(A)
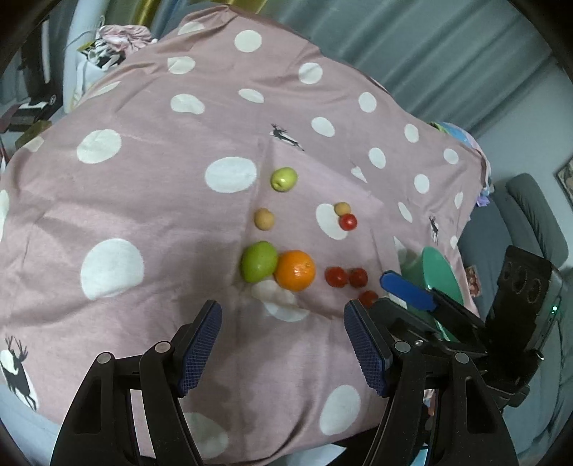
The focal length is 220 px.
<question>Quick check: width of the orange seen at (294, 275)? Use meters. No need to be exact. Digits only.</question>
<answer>0.04</answer>
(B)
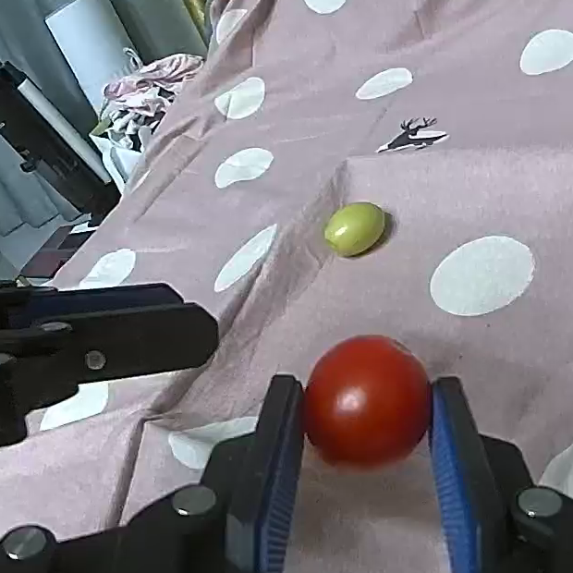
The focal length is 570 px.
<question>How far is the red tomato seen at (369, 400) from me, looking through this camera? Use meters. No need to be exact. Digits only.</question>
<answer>0.11</answer>
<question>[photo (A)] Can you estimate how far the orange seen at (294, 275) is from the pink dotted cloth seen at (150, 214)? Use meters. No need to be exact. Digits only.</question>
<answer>0.17</answer>
